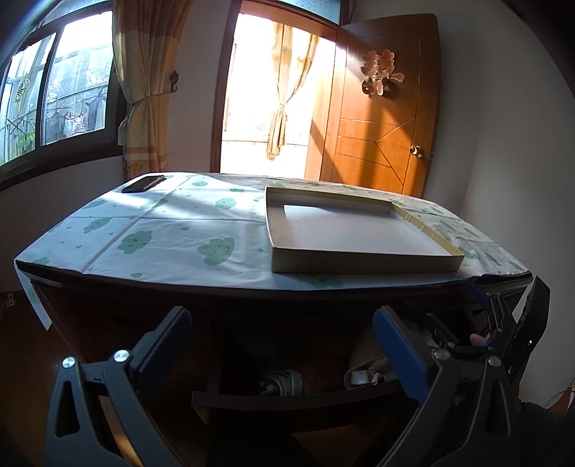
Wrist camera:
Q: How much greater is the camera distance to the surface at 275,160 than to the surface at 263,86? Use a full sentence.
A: The depth of the surface at 275,160 exceeds that of the surface at 263,86 by 57.0 cm.
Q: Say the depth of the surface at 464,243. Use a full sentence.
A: The depth at the surface at 464,243 is 39.9 cm.
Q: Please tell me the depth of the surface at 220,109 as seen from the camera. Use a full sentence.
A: Looking through the camera, the surface at 220,109 is about 98.4 cm away.
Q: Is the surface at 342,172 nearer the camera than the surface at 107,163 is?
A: nope
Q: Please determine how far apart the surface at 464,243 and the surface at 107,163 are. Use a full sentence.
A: Measured point to point, the surface at 464,243 and the surface at 107,163 are 143.9 cm apart.
